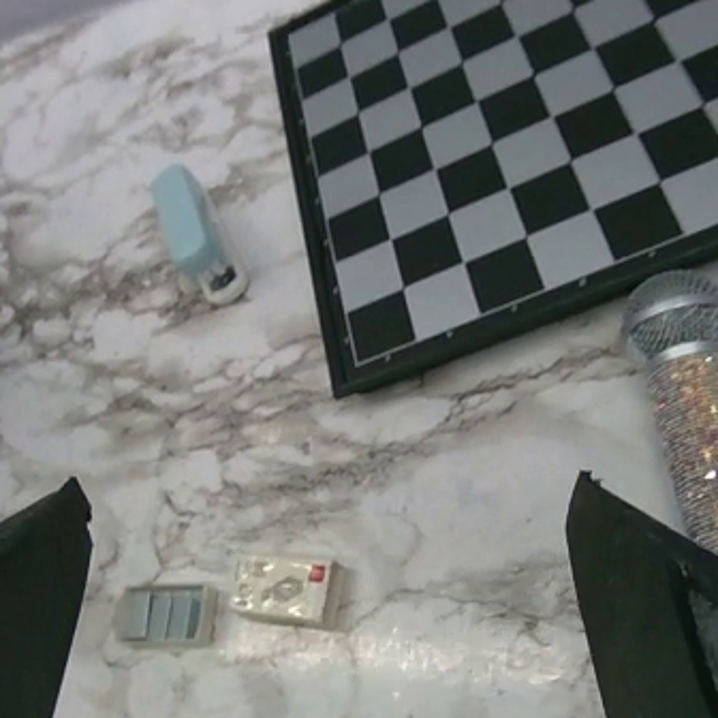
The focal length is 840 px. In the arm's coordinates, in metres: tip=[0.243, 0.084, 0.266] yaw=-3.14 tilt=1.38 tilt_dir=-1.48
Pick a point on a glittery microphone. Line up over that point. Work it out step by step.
Glittery microphone: at (684, 323)
Spot straight below the gripper: (591, 704)
Gap right in the picture ≈ 0.069 m
Gap up in the picture ≈ 0.146 m
Picture right, in the arm's axes = (cos(yaw), sin(yaw)) = (cos(-3.14), sin(-3.14)) = (-1.000, -0.002)
Picture up, in the arm's axes = (-sin(yaw), cos(yaw)) = (0.002, -1.000)
Move = gap right * picture right + gap up * picture up = 0.069 * (-1.000, -0.002) + 0.146 * (0.002, -1.000) = (-0.069, -0.146) m
New position = tip + move = (0.243, 0.084) + (-0.069, -0.146) = (0.174, -0.062) m
Length of the move = sqrt((-0.069)^2 + (-0.146)^2) = 0.161 m
Lined up already (within 0.02 m)? 0.161 >= 0.02, so no
